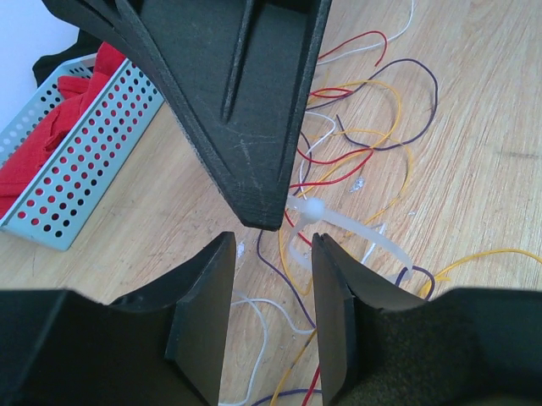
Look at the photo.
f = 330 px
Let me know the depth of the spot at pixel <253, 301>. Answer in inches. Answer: 10.4 in
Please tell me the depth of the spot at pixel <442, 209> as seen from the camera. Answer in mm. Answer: 240 mm
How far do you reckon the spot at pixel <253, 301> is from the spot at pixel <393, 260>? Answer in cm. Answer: 11.1 cm
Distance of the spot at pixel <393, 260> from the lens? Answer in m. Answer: 0.235 m
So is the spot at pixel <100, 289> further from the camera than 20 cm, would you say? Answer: Yes
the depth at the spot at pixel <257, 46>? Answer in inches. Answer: 4.2 in
